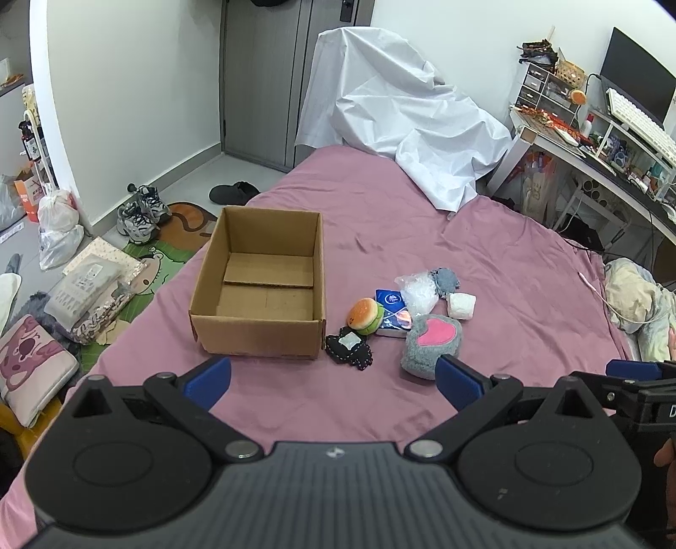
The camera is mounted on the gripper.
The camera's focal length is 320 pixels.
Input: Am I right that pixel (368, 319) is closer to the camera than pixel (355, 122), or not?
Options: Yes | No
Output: Yes
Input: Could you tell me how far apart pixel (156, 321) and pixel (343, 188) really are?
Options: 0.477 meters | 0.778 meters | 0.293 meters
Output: 0.477 meters
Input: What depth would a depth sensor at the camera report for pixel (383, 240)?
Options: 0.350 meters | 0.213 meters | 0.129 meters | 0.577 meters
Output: 0.577 meters
